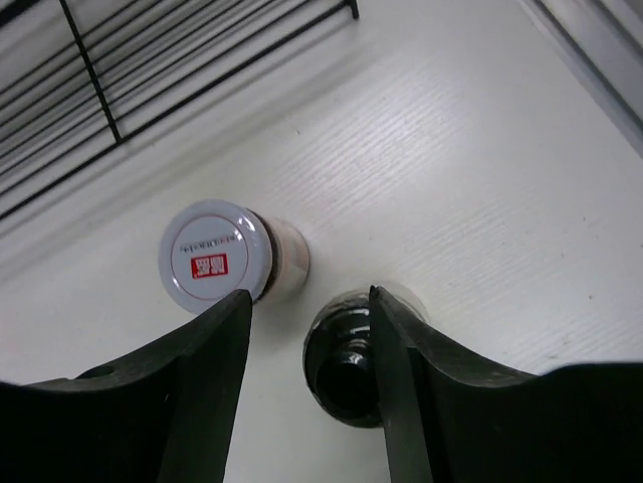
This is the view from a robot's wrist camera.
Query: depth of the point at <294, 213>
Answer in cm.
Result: 29.5
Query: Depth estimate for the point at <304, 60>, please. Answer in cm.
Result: 30.2
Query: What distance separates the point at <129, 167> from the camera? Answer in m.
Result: 0.327
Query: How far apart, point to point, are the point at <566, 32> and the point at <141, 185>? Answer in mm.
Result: 334
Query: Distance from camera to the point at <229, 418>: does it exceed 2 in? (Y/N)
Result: Y
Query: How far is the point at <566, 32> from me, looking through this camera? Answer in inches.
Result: 10.6
